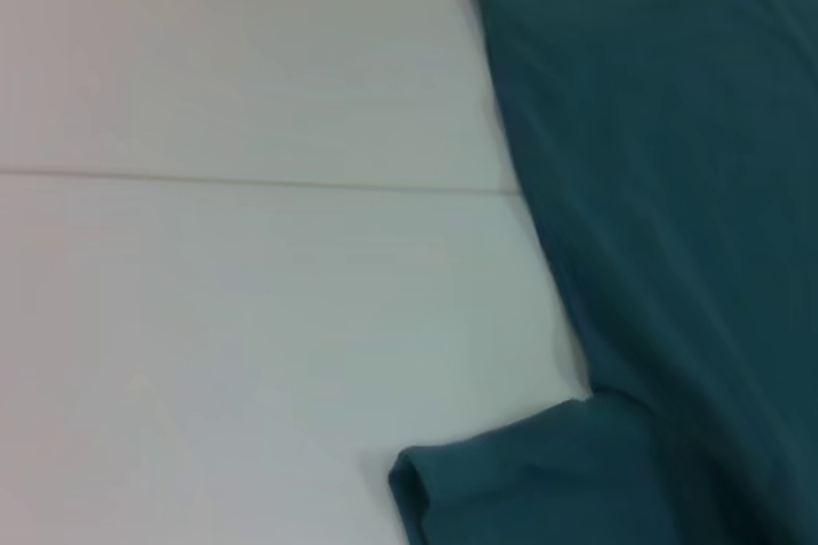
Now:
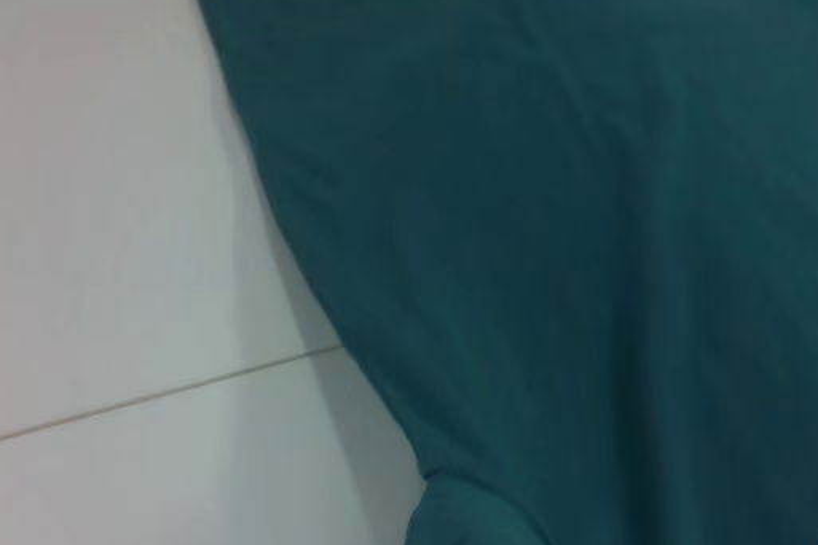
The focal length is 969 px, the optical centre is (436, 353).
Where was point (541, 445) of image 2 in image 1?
[771, 329]
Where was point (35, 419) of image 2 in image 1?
[240, 173]
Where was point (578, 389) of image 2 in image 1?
[811, 291]
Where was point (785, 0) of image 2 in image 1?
out of view
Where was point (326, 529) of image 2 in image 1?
[532, 345]
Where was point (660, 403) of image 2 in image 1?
out of view
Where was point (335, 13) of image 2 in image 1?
out of view
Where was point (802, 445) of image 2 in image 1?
out of view
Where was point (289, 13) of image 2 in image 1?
out of view
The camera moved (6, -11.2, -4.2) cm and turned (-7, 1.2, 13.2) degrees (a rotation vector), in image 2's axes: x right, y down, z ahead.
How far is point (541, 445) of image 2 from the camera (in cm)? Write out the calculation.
Match in image 1: (771, 329)
Lens distortion: small
With the camera's turn undone = (771, 329) rotated by (7, -1.2, -13.2) degrees = (725, 137)
Parallax in y = 137 - 445 = -308 px
Pixels from centre = 137 - 353 = -216 px
Depth = (focal length × move down - pixels from centre × move ahead) / parallax = (969 × (-11.2) - (-216) × (-4.2)) / (-308) = (-10852.8 - 907.2) / (-308) = -11760 / (-308) = 38.2 cm
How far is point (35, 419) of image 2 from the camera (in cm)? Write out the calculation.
Match in image 1: (240, 173)
Lens distortion: small
With the camera's turn undone = (240, 173) rotated by (7, -1.2, -13.2) degrees = (162, 101)
Parallax in y = 101 - 419 = -318 px
Pixels from centre = 101 - 353 = -252 px
Depth = (focal length × move down - pixels from centre × move ahead) / parallax = (969 × (-11.2) - (-252) × (-4.2)) / (-318) = (-10852.8 - 1058.4) / (-318) = -11911.2 / (-318) = 37.5 cm
